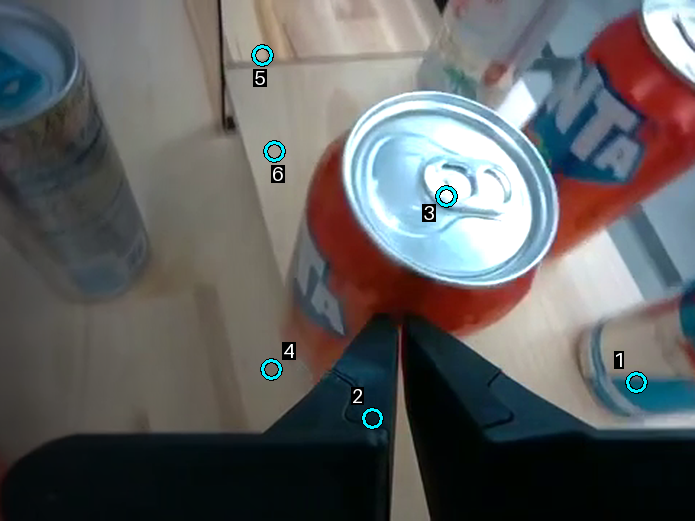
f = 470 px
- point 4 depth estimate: 249mm
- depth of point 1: 201mm
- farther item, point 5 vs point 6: point 5
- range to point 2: 61mm
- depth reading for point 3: 111mm
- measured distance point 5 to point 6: 125mm
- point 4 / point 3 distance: 168mm
